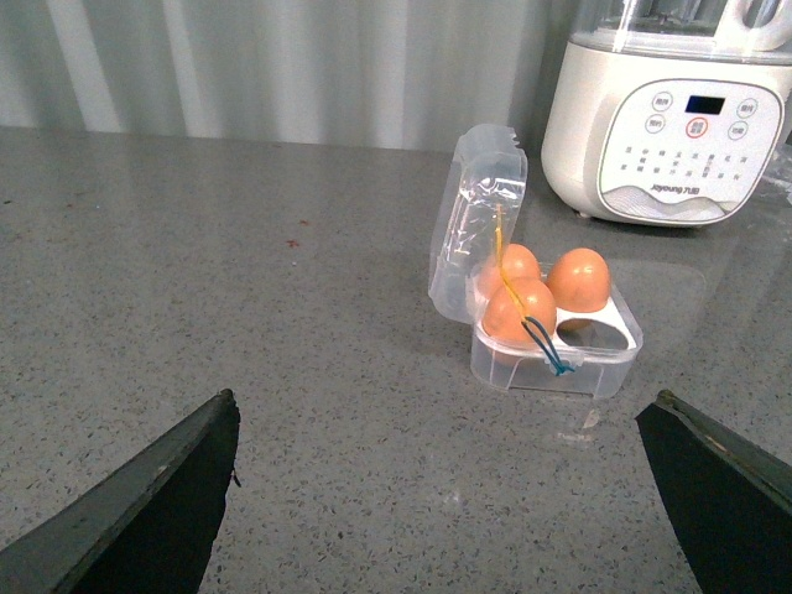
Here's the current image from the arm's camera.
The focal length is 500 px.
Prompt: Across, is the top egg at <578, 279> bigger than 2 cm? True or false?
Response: true

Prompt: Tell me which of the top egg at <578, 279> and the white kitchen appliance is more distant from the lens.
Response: the white kitchen appliance

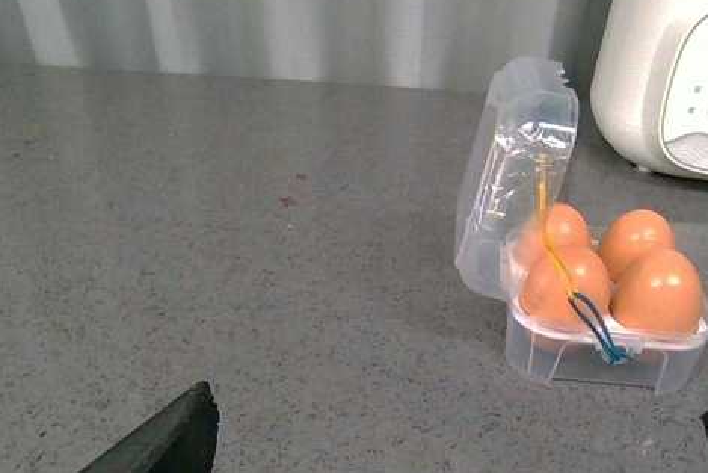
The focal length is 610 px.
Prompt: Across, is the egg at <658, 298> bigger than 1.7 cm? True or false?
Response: true

